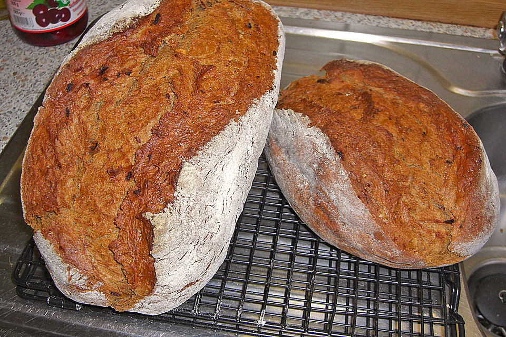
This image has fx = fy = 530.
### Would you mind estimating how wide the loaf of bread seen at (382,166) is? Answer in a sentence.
Side to side, the width of the loaf of bread seen at (382,166) is about 16.5 cm.

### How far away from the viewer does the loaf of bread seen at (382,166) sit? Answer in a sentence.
Looking through the camera, the loaf of bread seen at (382,166) is about 48.0 cm away.

